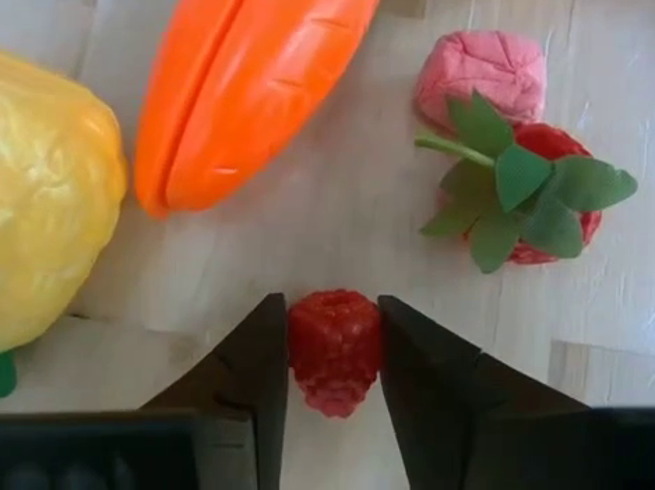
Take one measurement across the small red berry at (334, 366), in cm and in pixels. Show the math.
Actual size ≈ 2.7 cm
Endpoints: (334, 289), (334, 416)
Apparent size = 416 - 289 = 127 px
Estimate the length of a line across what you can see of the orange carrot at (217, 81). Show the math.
Actual size ≈ 3.1 cm
Endpoints: (156, 56), (307, 118)
Apparent size = sqrt((307 - 156)^2 + (118 - 56)^2) = 163 px
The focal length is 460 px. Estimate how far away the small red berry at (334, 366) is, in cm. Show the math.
Distance from the camera = focal length * actual size / apparent size = 460 * 2.7 / 127 = 9.8 cm
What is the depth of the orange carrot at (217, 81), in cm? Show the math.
Distance from the camera = focal length * actual size / apparent size = 460 * 3.1 / 163 = 8.7 cm
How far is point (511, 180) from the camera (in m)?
0.09
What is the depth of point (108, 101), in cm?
11.6
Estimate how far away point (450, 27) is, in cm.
12.3
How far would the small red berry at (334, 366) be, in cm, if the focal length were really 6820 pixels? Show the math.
Distance from the camera = focal length * actual size / apparent size = 6820 * 2.7 / 127 = 145.0 cm
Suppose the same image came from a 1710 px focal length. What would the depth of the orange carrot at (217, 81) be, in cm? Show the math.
Distance from the camera = focal length * actual size / apparent size = 1710 * 3.1 / 163 = 32.5 cm
